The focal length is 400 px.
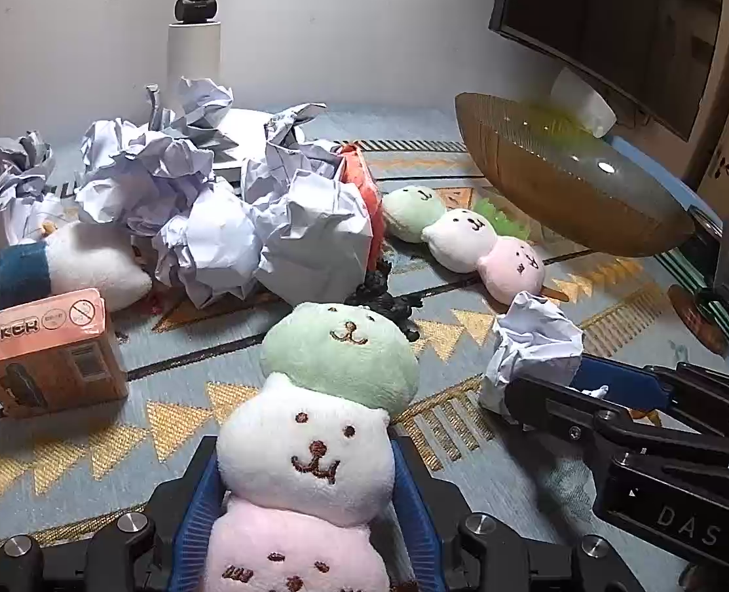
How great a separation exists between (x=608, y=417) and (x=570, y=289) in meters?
0.180

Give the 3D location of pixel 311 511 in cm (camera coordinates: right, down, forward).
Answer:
(-1.2, 5.5, 9.1)

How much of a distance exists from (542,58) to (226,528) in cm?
75.7

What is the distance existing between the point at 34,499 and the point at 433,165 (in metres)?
0.398

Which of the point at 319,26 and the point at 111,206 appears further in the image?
the point at 319,26

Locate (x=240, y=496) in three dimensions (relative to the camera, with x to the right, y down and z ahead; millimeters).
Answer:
(-32, 53, 93)

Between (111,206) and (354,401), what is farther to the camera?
(111,206)

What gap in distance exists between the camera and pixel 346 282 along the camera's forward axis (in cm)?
18.1

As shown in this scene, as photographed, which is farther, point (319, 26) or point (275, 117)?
point (319, 26)

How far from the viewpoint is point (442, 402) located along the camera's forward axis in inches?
6.73

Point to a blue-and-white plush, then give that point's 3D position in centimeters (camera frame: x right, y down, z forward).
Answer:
(66, 272), at (-12.7, -1.4, 13.9)

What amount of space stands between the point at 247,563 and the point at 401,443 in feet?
0.181

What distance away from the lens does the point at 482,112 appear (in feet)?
1.318

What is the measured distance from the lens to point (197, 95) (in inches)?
10.21

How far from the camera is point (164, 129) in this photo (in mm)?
242

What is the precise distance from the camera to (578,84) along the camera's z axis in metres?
0.531

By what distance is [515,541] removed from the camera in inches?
2.66

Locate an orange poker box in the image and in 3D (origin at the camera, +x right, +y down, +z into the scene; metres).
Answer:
(46, 350), at (-0.104, 0.015, 0.101)

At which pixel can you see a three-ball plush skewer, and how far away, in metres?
(315, 462), 0.095 metres

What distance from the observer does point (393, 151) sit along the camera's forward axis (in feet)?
1.273
